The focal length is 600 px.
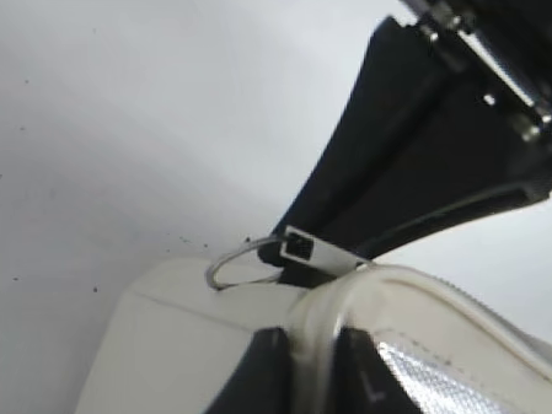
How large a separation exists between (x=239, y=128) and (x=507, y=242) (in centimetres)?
16.1

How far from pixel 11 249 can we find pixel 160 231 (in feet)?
0.190

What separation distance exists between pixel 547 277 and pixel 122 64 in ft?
0.822

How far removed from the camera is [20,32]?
0.258 m

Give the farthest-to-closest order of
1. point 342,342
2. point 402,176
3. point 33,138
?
point 33,138 > point 402,176 > point 342,342

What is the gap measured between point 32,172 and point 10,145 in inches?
0.53

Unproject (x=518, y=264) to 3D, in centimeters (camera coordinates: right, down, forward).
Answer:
(13.3, 3.2, 32.9)

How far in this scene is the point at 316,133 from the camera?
297 mm

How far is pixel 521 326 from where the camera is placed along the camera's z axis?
0.324 meters

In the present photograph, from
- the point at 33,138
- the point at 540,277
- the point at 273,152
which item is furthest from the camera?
the point at 540,277

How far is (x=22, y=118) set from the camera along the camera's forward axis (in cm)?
25.3

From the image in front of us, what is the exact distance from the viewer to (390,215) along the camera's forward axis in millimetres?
136

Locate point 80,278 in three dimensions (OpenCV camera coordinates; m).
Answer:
(-0.080, 0.029, 0.251)

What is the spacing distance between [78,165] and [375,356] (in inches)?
7.42

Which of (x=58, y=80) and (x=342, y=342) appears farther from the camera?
(x=58, y=80)

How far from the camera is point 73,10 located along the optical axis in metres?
0.266

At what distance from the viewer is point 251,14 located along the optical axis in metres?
0.295

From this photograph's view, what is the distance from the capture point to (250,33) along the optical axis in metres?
0.293

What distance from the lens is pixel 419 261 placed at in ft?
1.008

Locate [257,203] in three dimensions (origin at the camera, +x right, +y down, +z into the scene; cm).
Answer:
(-0.9, -0.2, 28.2)

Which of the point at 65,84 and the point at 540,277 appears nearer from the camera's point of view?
the point at 65,84

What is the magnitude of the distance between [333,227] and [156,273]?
129 mm

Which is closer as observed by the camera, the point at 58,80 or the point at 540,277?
the point at 58,80
